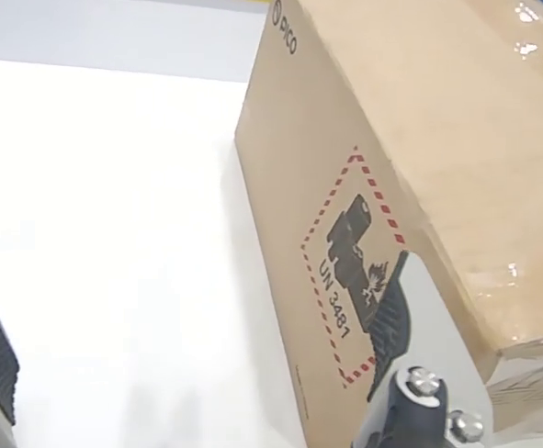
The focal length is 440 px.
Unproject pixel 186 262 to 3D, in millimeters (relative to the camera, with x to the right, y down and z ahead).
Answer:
(-64, 30, 337)

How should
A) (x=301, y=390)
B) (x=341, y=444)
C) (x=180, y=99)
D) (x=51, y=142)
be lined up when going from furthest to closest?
(x=180, y=99), (x=51, y=142), (x=301, y=390), (x=341, y=444)

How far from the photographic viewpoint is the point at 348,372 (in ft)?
0.77

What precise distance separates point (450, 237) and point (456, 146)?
0.05 m

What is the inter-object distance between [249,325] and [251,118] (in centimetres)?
17.8

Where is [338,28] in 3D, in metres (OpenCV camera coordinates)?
(0.037, -0.111, 0.264)

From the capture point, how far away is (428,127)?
8.45 inches

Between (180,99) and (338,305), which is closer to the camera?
(338,305)

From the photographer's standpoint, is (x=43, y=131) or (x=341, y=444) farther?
(x=43, y=131)

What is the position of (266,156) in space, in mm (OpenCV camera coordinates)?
(-3, -53, 352)

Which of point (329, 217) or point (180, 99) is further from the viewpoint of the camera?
point (180, 99)

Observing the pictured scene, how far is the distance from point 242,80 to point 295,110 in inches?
61.33

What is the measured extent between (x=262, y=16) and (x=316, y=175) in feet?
7.02

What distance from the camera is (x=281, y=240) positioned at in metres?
0.32

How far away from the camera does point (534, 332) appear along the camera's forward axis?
0.512 feet

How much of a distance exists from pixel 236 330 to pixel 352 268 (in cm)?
11.5

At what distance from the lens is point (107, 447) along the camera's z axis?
0.771 feet

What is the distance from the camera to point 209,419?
26.6 centimetres

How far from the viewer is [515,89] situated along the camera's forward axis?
233 mm

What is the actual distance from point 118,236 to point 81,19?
1.82 meters

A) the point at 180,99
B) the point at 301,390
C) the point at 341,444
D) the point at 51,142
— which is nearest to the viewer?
the point at 341,444

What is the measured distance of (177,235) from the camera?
35.3cm

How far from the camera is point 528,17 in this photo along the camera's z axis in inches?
10.67
